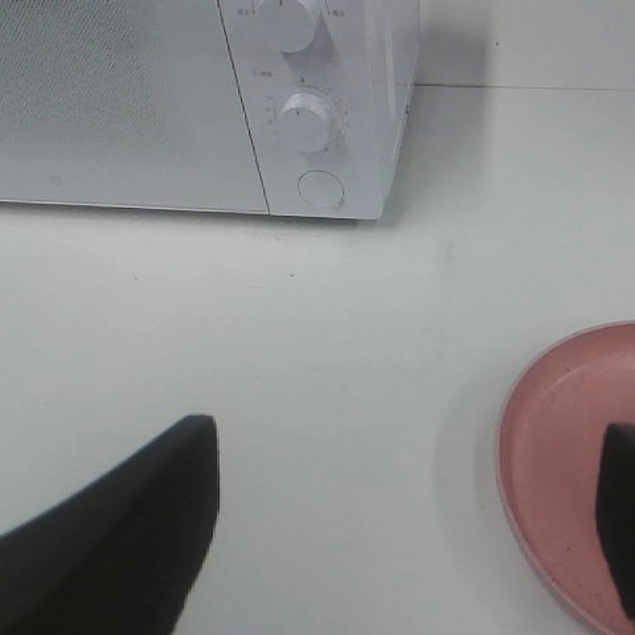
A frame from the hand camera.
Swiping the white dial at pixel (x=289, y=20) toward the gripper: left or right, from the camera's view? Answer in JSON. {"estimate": "right"}
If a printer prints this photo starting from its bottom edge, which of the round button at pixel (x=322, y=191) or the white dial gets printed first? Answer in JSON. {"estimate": "the round button"}
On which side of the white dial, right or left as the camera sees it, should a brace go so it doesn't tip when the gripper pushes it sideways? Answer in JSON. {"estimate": "left"}
